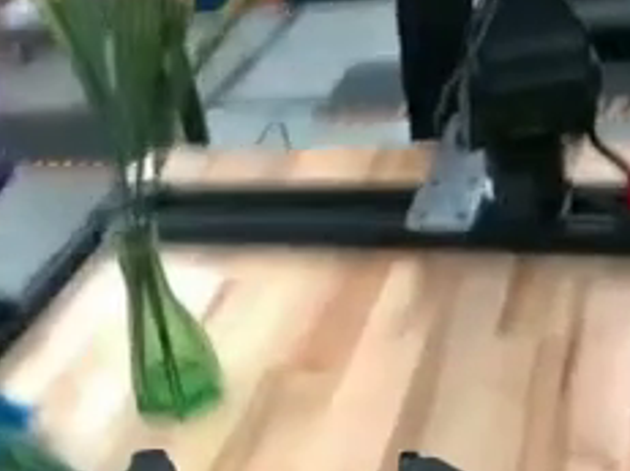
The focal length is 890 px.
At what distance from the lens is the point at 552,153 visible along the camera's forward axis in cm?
66.0

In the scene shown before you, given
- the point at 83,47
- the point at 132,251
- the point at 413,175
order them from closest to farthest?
the point at 83,47, the point at 132,251, the point at 413,175

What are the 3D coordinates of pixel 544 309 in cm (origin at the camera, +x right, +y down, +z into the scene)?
(15.2, 5.1, 61.5)

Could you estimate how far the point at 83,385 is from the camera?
616 mm

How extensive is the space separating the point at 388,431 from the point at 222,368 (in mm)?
136

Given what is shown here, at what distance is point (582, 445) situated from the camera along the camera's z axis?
1.653 ft

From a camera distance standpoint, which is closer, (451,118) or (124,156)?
(124,156)

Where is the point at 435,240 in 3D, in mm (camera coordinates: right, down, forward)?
(89, 6, 695)

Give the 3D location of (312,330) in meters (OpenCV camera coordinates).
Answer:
(-0.004, 0.069, 0.635)

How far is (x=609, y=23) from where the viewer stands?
2.885 feet

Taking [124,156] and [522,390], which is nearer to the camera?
[124,156]

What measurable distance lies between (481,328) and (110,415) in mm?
258

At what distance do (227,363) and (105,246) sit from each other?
226 mm

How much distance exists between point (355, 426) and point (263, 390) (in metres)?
0.074

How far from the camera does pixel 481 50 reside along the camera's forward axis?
61.3 centimetres

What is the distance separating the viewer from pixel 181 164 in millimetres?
885

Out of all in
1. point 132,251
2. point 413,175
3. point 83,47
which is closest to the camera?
point 83,47

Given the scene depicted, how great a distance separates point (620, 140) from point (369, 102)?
229.6 cm

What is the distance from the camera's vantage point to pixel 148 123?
471 mm

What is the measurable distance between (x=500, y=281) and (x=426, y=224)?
0.249 ft

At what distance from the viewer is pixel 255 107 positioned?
10.531 ft

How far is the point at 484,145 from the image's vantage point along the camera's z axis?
2.159 ft

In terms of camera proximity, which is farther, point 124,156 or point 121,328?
point 121,328
